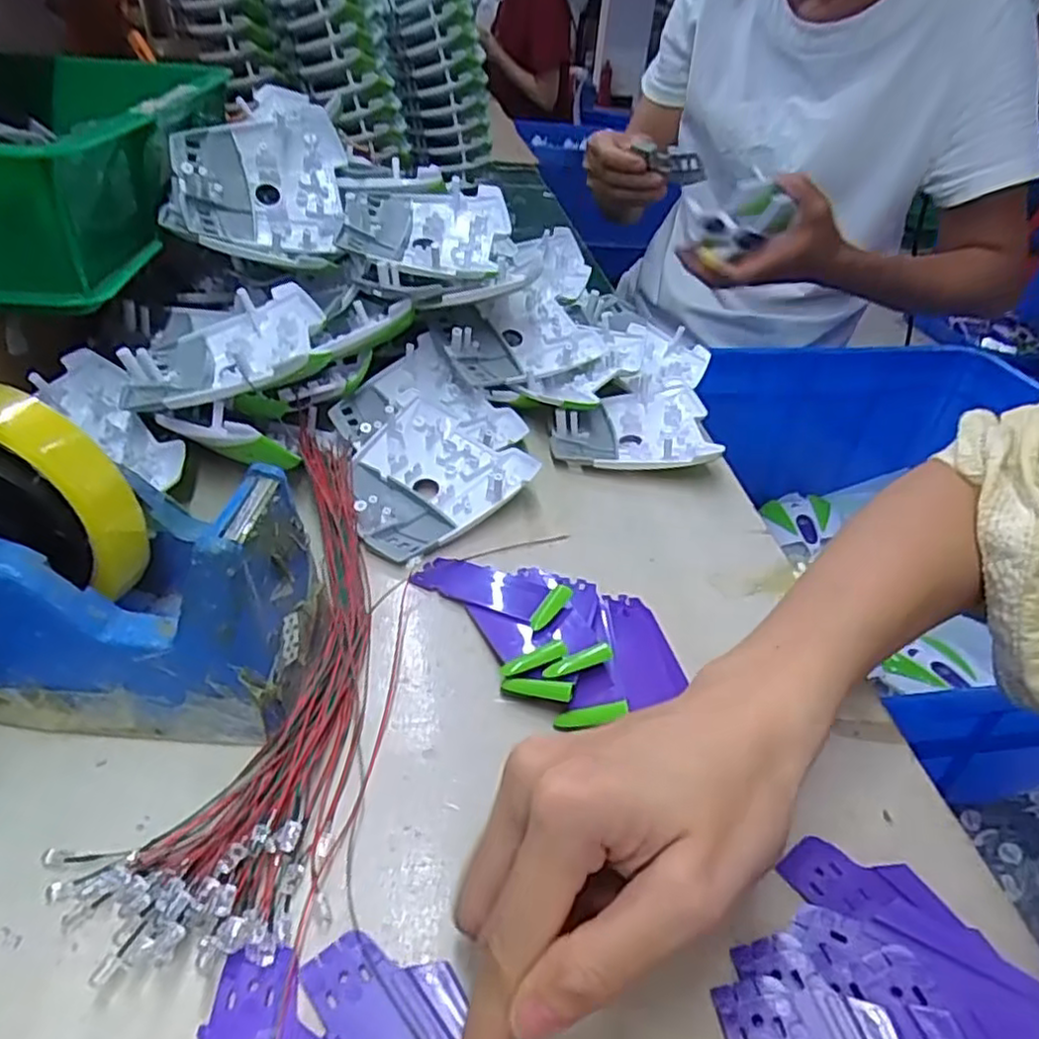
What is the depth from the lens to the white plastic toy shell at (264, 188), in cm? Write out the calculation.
Opposite edges: (159, 216), (345, 217)
True span across the line of sight ≈ 12.4 cm
Span in pixels = √((345 − 159)² + (217 − 216)²) = 186 px
Focal length ≈ 690 px
Distance from the camera = focal length × true span ÷ span in pixels = 690 × 12.4 ÷ 186 = 46.0 cm
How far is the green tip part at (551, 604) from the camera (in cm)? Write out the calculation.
Opposite edges: (569, 585), (533, 631)
True span across the line of sight ≈ 2.8 cm
Span in pixels = √((569 − 533)² + (631 − 585)²) = 58 px
Distance from the camera = focal length × true span ÷ span in pixels = 690 × 2.8 ÷ 58 = 33.3 cm
